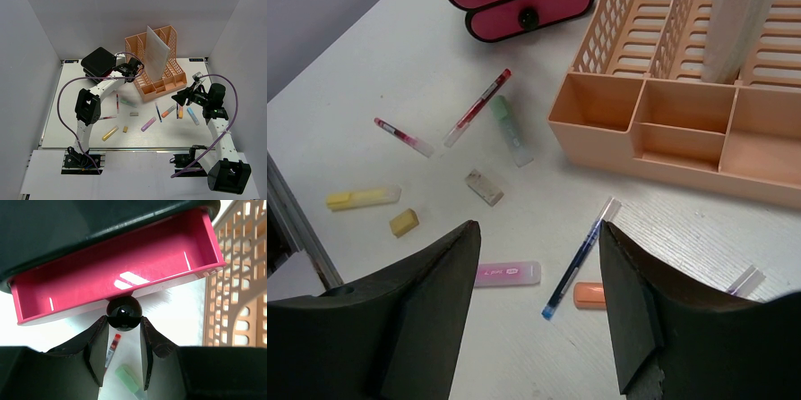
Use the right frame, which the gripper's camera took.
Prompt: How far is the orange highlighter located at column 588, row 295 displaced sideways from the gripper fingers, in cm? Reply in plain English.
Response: The side-to-side move that centers the gripper on the orange highlighter located at column 588, row 295 is 3.9 cm right.

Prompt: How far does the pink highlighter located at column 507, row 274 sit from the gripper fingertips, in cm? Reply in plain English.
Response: The gap from the gripper tips to the pink highlighter located at column 507, row 274 is around 23.6 cm.

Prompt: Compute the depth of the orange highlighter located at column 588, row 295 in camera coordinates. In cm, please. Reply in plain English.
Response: The distance between the lens and the orange highlighter located at column 588, row 295 is 33.3 cm.

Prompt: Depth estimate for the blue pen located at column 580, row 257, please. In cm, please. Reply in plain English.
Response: The distance between the lens and the blue pen located at column 580, row 257 is 36.2 cm.

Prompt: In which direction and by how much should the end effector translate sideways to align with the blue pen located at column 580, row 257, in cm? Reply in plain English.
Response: In the left-right direction, the blue pen located at column 580, row 257 is displaced from the claw by 3.3 cm right.

